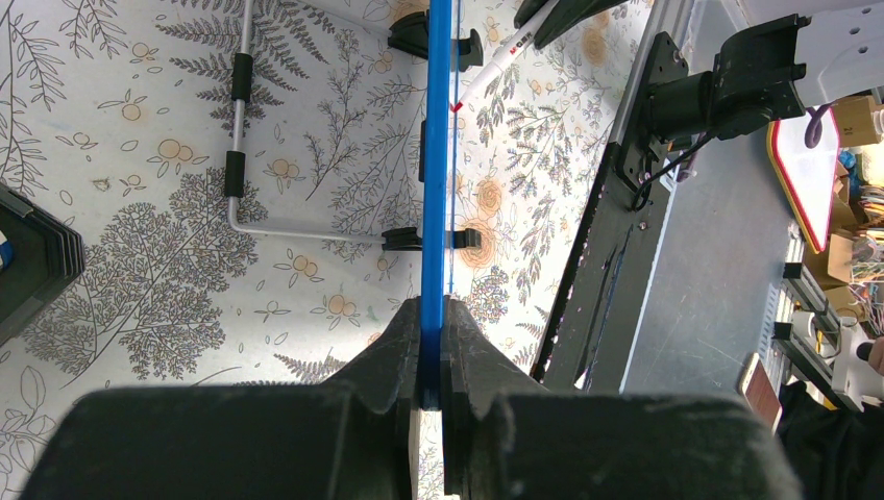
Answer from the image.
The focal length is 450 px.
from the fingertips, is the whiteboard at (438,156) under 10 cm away yes
